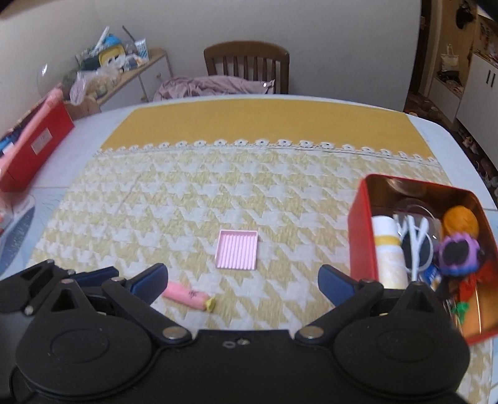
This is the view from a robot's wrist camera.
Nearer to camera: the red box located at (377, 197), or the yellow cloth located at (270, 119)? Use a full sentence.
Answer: Of the red box located at (377, 197) and the yellow cloth located at (270, 119), the one in front from the camera's view is the red box.
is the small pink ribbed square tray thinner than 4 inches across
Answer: Yes
